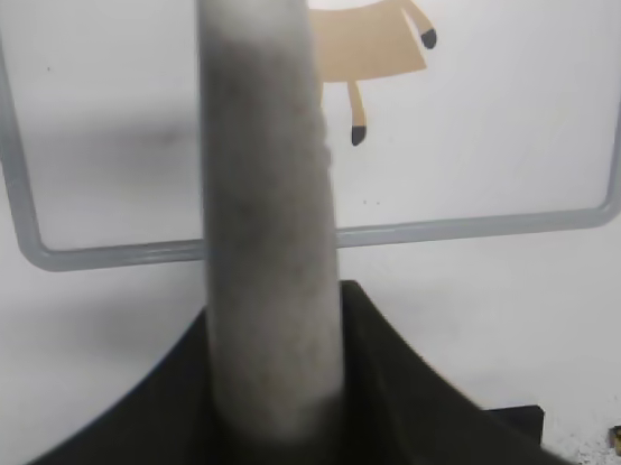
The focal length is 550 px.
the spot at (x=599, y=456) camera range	11in
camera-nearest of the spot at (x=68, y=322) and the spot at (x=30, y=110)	The spot at (x=30, y=110)
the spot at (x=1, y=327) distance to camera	8in
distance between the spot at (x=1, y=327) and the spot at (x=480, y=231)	7in
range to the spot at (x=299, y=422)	4in
